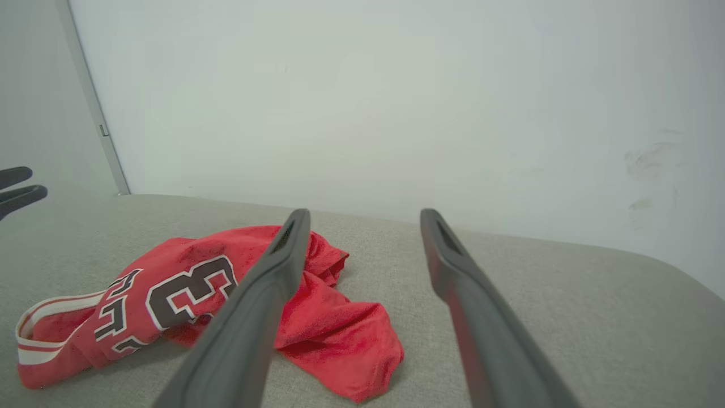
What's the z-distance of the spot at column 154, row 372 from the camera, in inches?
8.7 inches
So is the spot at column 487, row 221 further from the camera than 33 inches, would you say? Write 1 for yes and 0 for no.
0
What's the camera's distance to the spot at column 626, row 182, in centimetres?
52.4 centimetres
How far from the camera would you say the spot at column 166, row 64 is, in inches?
27.1 inches
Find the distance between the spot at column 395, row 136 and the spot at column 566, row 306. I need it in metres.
0.432 metres
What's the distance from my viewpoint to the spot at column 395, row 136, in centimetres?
60.6 centimetres
